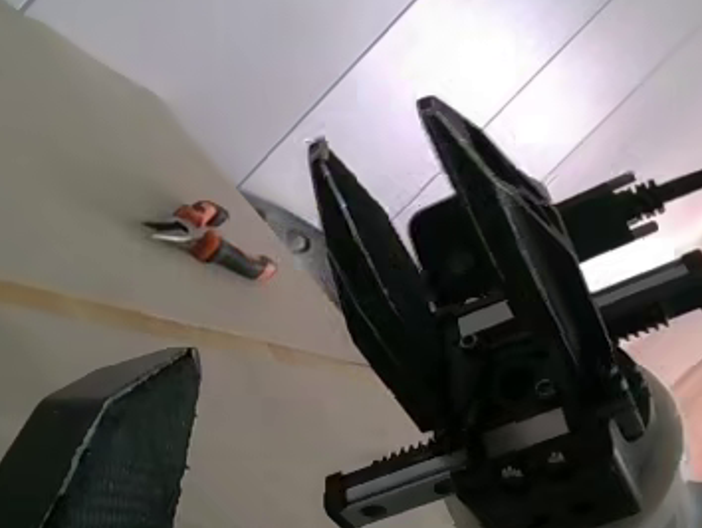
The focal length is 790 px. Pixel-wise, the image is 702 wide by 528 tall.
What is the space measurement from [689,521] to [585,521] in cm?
6.3

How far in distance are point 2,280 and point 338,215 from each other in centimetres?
20.9

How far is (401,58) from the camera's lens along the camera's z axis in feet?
3.341

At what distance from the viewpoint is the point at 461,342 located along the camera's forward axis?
0.184m

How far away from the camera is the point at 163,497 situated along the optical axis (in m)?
0.090

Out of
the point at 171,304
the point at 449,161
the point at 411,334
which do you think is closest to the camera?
the point at 449,161

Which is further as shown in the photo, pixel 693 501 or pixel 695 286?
pixel 693 501

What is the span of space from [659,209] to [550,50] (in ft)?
3.446

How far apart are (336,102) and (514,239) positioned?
34.98 inches

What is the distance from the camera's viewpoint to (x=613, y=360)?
0.552 feet

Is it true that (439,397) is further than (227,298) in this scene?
No

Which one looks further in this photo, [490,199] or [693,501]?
[693,501]

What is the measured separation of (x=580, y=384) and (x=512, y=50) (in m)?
1.045

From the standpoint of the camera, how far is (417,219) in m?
0.238

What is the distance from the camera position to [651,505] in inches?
7.87

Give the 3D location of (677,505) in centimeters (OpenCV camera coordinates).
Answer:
(9.8, 7.3, 22.7)

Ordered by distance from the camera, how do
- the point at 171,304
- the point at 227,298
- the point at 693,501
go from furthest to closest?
the point at 227,298, the point at 171,304, the point at 693,501

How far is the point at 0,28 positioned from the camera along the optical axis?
0.592m

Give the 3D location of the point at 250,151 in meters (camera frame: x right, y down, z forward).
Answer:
(-0.122, -0.137, 0.976)

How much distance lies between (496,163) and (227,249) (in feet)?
1.369

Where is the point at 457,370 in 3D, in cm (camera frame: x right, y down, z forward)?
(2.5, 2.5, 18.4)

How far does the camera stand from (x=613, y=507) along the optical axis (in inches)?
7.49

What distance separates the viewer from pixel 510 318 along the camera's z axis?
185 mm
